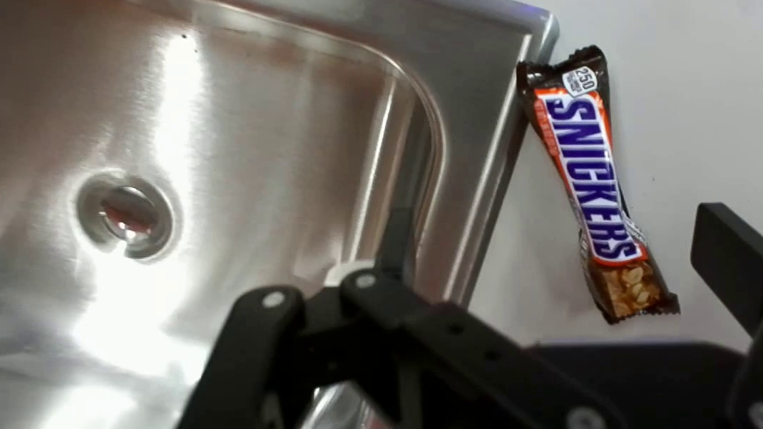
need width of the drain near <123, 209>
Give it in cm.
about 6.7 cm
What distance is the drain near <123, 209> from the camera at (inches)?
about 14.6 in
